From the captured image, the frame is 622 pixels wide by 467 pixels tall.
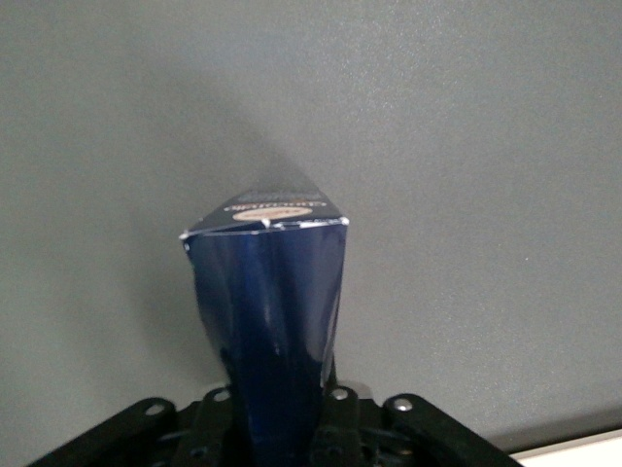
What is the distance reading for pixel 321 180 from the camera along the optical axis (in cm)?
16.8

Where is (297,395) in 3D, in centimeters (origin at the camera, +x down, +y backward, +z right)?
(4.1, -9.7, -0.4)

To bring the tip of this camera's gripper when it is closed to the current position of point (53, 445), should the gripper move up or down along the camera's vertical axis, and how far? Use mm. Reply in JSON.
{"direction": "down", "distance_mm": 55}

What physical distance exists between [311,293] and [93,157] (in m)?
0.131

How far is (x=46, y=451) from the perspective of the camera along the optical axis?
0.197m

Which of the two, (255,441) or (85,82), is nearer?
(255,441)

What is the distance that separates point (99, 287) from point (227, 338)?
0.117 metres

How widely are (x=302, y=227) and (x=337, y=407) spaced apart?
54mm

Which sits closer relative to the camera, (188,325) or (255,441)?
(255,441)

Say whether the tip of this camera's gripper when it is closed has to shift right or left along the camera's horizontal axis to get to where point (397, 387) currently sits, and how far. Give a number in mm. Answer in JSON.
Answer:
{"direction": "right", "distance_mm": 53}

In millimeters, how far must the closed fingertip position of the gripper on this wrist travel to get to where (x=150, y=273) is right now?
76

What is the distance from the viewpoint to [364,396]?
17.0 centimetres

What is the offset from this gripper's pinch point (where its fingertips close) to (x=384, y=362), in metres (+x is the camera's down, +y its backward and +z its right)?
(0.008, -0.019, 0.046)

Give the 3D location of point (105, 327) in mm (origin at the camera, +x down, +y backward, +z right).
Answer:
(43, -184, -102)

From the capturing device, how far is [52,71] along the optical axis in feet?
0.527

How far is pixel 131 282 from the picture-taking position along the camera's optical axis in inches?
7.03

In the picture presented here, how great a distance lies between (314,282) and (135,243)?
0.374 feet

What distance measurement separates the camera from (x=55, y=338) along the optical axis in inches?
7.31

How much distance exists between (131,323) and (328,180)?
0.117 meters

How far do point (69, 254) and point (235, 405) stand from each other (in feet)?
0.419

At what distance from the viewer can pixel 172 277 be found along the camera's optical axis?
0.582 ft

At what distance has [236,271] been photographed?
90mm

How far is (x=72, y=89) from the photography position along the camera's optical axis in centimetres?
16.2

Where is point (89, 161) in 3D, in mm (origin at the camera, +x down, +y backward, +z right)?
(-34, -168, -100)

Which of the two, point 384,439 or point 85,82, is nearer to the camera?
point 384,439
